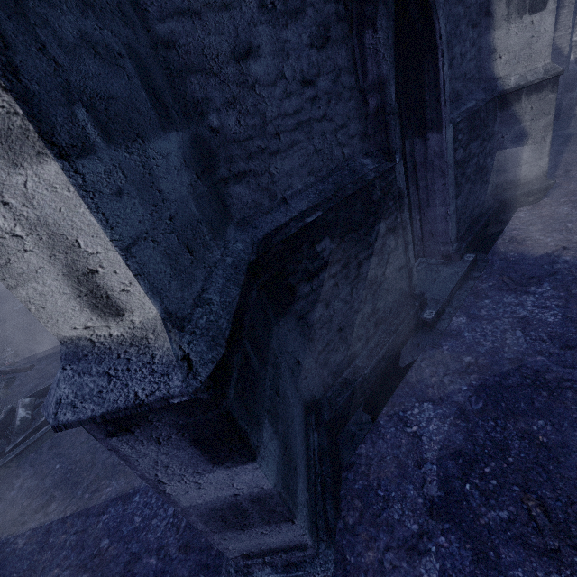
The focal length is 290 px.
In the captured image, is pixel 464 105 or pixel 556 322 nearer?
pixel 556 322

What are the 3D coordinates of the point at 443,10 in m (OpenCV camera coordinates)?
(1.87, -3.37, 3.49)

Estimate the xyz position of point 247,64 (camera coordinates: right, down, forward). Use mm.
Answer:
(-310, -1694, 2182)

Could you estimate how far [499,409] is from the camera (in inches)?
119

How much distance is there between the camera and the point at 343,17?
277 cm

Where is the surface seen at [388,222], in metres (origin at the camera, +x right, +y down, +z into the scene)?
(1.20, -0.80, 3.47)

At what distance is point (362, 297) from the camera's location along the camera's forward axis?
3.38 meters

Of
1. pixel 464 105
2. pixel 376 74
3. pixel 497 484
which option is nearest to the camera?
pixel 497 484

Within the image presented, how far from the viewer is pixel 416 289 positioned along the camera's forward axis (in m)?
4.34

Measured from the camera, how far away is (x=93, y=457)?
423cm

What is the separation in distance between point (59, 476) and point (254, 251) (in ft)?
15.2

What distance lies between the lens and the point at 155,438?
1383mm

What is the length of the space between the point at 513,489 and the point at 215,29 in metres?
4.29

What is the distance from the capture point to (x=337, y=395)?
3.24m

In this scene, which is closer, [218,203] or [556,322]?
[218,203]

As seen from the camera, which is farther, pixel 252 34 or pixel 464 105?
pixel 464 105

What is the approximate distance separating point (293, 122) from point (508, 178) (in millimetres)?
5894

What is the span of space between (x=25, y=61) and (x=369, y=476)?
3.65 m

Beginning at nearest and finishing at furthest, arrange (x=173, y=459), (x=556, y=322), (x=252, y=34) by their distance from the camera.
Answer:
(x=173, y=459) < (x=252, y=34) < (x=556, y=322)

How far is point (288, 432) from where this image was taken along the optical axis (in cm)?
217

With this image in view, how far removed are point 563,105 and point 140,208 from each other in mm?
15443

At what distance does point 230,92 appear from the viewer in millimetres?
2127

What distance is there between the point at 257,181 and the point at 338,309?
153 cm
